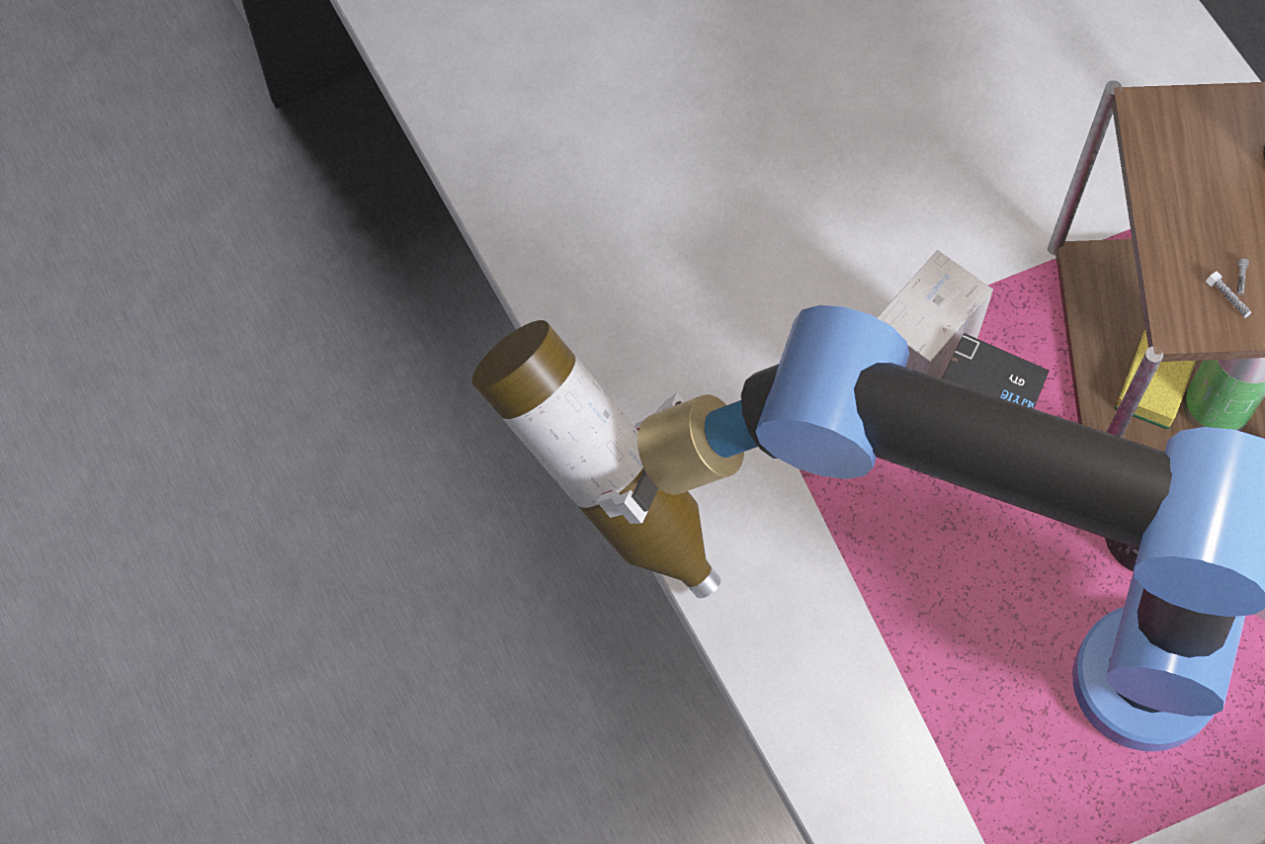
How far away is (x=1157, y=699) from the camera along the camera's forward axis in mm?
1905

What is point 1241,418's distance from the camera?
2.09 metres

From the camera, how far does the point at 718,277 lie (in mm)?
2217

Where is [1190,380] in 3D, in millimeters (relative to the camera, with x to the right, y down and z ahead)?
(558, -41, 2149)

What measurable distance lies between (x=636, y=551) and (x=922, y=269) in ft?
1.25

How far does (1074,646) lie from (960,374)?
0.30 metres

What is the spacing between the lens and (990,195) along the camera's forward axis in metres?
2.25

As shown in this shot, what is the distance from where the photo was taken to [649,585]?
3.03 m

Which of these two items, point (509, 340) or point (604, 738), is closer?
point (509, 340)

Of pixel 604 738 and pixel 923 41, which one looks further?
pixel 604 738

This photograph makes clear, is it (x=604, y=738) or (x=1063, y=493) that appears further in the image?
(x=604, y=738)

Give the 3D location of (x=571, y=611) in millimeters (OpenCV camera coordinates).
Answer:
(-85, 265, 3013)

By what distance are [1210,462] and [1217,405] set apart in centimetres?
43.7

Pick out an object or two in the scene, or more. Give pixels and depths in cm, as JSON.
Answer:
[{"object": "bolt", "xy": [1227, 294], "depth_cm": 185.1}]

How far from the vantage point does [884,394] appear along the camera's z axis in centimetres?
178.5

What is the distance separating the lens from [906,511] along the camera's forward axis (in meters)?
2.11

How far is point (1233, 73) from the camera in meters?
2.31

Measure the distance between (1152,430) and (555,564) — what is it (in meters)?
1.12
